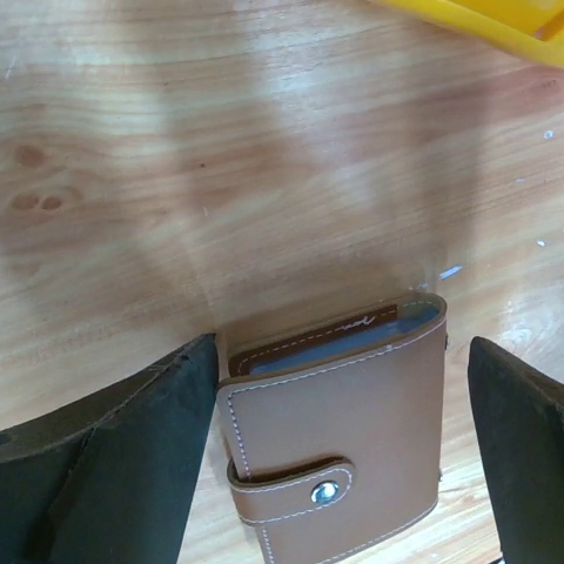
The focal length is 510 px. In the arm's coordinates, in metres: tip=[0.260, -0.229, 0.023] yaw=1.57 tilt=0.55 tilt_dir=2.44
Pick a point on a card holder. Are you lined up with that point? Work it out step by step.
Card holder: at (331, 393)
Spot straight below the gripper: (328, 327)
Gap right in the picture ≈ -0.003 m
Gap up in the picture ≈ -0.016 m
Picture right, in the arm's axes = (cos(yaw), sin(yaw)) = (cos(1.57), sin(1.57)) = (0.001, 1.000)
Picture up, in the arm's axes = (-sin(yaw), cos(yaw)) = (-1.000, 0.001)
Move = gap right × picture right + gap up × picture up = -0.003 × (0.001, 1.000) + (-0.016) × (-1.000, 0.001) = (0.016, -0.003) m
Goal = tip + move = (0.260, -0.229) + (0.016, -0.003) = (0.276, -0.232) m
Length of the move = √(0.016² + (-0.003)²) = 0.016 m
Lined up (within 0.02 m)? 0.016 < 0.02, so yes
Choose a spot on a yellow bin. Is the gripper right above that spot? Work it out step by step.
Yellow bin: at (559, 32)
Spot straight below the gripper: (328, 327)
Gap right in the picture ≈ 0.038 m
Gap up in the picture ≈ 0.084 m
Picture right, in the arm's axes = (cos(yaw), sin(yaw)) = (cos(1.57), sin(1.57)) = (0.001, 1.000)
Picture up, in the arm's axes = (-sin(yaw), cos(yaw)) = (-1.000, 0.001)
Move = gap right × picture right + gap up × picture up = 0.038 × (0.001, 1.000) + 0.084 × (-1.000, 0.001) = (-0.084, 0.038) m
Goal = tip + move = (0.260, -0.229) + (-0.084, 0.038) = (0.176, -0.191) m
Length of the move = √((-0.084)² + 0.038²) = 0.092 m
Lined up (within 0.02 m)? 0.092 ≥ 0.02, so no
